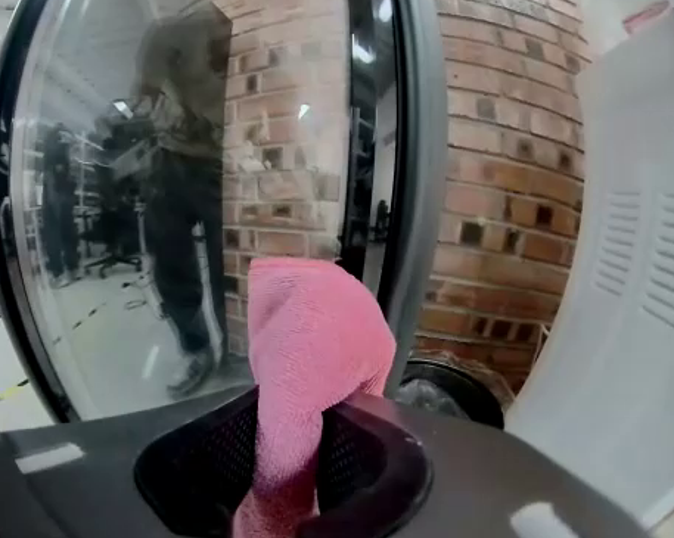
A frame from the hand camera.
Straight-line distance, the pink cloth near (310, 347) to pixel (301, 313)? (in m) Answer in a sentence.

The segment joining the pink cloth near (310, 347) and pixel (301, 313) has a length of 0.014 m.

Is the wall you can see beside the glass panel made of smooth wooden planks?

No, that wall is made of brick.

I'm trying to tell which is farther from the camera, pixel (285, 354) or pixel (186, 407). Answer in a sentence.

Measured from the camera, the farther of pixel (285, 354) and pixel (186, 407) is pixel (285, 354).

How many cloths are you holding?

I'm holding one cloth.

From the viewpoint of this shot, is pixel (334, 291) under 0.22 m away?

yes

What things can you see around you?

Cloth, gripper, glass panel, brick wall, lined black bin, white vented panel, reflected people

